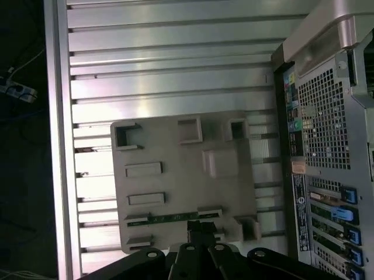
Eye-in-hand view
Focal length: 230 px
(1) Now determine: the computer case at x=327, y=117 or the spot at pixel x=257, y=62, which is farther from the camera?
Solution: That would be the spot at pixel x=257, y=62.
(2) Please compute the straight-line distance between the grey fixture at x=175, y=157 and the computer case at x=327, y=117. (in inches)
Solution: Straight line: 8.3 inches.
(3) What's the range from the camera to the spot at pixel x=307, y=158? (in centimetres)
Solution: About 31.1 centimetres from the camera.
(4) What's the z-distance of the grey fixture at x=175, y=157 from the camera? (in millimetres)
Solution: Estimated at 364 millimetres.
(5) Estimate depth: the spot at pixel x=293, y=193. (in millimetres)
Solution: The depth is 357 millimetres.
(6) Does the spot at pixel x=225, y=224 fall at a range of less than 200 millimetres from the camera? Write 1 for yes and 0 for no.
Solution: 0
